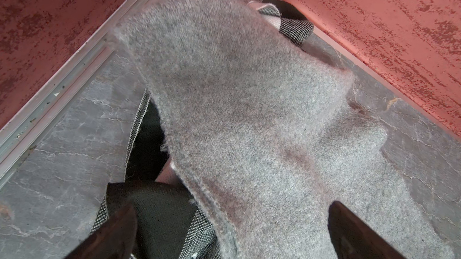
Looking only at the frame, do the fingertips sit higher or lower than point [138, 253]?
In the frame, the fingertips appear higher than point [138, 253].
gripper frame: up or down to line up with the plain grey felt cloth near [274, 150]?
To aim directly at the plain grey felt cloth near [274, 150], the end effector must shift, in its own frame, down.
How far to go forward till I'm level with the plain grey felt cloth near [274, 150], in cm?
Ignoring sideways offset, the plain grey felt cloth near [274, 150] is ahead of the fingertips along the gripper's axis by 9.8 centimetres.
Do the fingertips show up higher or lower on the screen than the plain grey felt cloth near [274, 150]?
In the frame, the fingertips appear lower than the plain grey felt cloth near [274, 150].
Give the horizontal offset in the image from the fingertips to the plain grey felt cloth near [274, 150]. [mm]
Laterally, the plain grey felt cloth near [274, 150] lies away from the gripper tips by 43 millimetres right.
